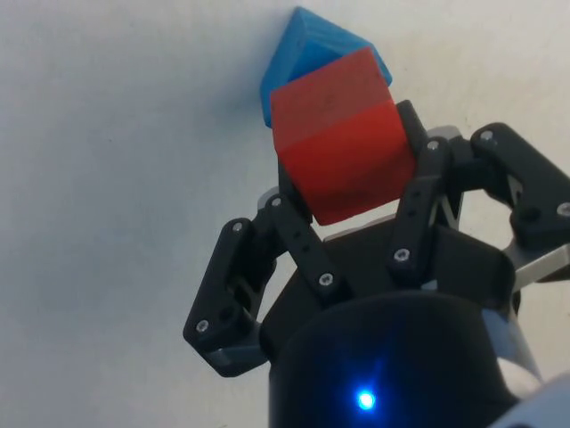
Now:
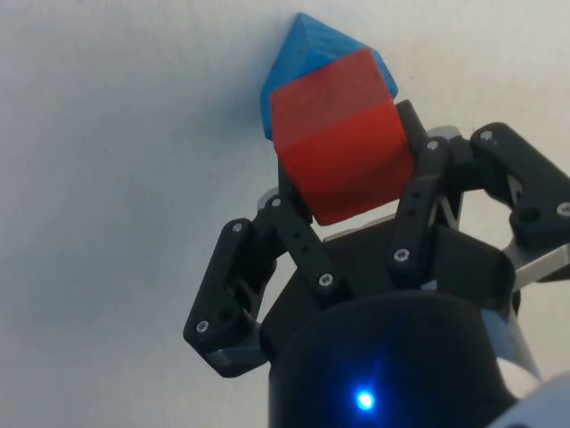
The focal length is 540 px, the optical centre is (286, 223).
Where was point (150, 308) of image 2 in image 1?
[155, 301]
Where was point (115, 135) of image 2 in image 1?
[120, 128]
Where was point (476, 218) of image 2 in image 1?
[470, 208]
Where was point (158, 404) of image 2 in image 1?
[163, 397]
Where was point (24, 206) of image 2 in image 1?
[32, 199]
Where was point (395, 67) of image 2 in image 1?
[390, 59]
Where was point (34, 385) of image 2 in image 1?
[40, 379]
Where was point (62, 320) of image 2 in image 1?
[68, 313]
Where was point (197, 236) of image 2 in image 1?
[200, 228]
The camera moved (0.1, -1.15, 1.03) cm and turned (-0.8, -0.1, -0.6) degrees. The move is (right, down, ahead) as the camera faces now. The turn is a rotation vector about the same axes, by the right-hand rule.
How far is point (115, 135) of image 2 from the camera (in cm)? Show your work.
In image 1: (120, 128)
Lens distortion: small
Without the rotation = (120, 128) rotated by (0.8, 0.1, 0.6) degrees = (122, 119)
Shift in y = 119 - 135 = -16 px
Pixels from centre = 119 - 223 = -104 px
Depth = (focal length · move down - pixels from centre · move ahead) / shift = (540 · (-1.15) - (-104) · 1.03) / (-16) = (-621 - (-107.12)) / (-16) = -513.88 / (-16) = 32.1 cm
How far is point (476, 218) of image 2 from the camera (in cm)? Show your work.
In image 1: (470, 208)
Lens distortion: small
Without the rotation = (470, 208) rotated by (0.8, 0.1, 0.6) degrees = (471, 202)
Shift in y = 202 - 218 = -16 px
Pixels from centre = 202 - 223 = -21 px
Depth = (focal length · move down - pixels from centre · move ahead) / shift = (540 · (-1.15) - (-21) · 1.03) / (-16) = (-621 - (-21.63)) / (-16) = -599.37 / (-16) = 37.5 cm
